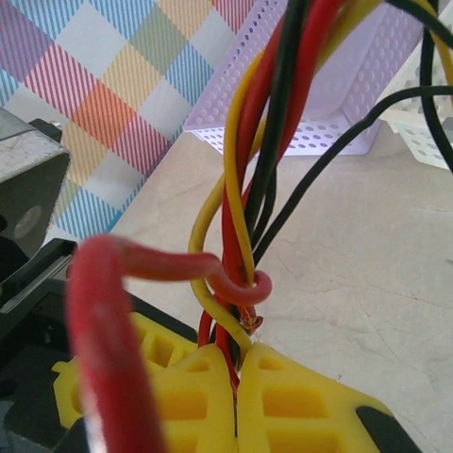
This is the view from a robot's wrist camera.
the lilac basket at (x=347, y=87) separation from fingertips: 31.3 cm
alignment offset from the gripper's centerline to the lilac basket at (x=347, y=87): right by 10.6 cm; up by 3.9 cm
